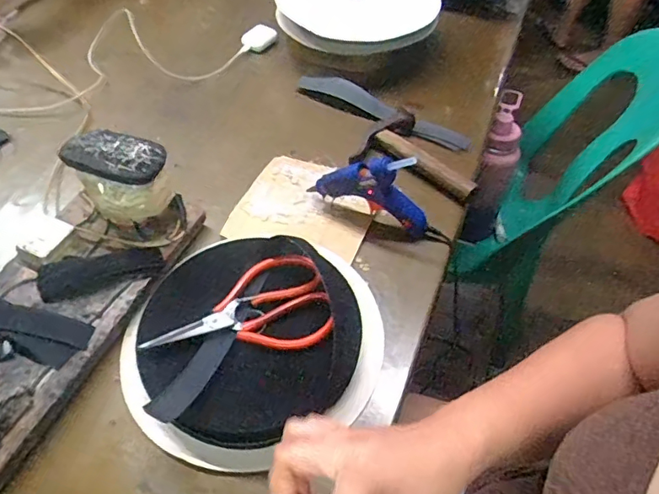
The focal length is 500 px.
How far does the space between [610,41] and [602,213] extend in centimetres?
124.9

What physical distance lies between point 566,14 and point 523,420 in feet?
7.33

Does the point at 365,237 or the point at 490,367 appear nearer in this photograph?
the point at 365,237

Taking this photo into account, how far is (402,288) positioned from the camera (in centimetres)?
54.5

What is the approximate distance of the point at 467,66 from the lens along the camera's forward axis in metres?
0.87

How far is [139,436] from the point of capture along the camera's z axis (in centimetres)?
44.2

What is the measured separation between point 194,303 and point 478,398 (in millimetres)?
289

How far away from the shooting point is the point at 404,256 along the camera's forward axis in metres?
0.57

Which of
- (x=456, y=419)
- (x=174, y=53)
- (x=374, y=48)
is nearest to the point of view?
(x=456, y=419)

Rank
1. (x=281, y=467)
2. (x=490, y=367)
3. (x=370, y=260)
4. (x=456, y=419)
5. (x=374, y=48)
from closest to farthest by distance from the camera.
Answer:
(x=281, y=467), (x=456, y=419), (x=370, y=260), (x=490, y=367), (x=374, y=48)

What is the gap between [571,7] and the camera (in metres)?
2.05

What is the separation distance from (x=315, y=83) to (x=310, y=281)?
1.237 feet

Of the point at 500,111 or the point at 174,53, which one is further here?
the point at 174,53

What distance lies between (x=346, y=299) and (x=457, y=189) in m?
0.22

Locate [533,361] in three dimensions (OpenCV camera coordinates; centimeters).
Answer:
(16.0, 8.9, 39.0)

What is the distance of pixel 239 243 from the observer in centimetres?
53.6

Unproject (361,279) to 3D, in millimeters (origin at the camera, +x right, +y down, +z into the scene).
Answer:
(35, 35, 543)

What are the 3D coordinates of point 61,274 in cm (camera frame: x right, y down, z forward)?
(-27.3, 2.8, 50.9)

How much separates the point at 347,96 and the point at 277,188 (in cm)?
19.6

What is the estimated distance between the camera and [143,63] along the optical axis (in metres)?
0.80

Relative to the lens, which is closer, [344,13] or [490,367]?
[490,367]

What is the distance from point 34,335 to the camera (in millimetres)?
461

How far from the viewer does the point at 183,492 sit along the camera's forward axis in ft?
1.35
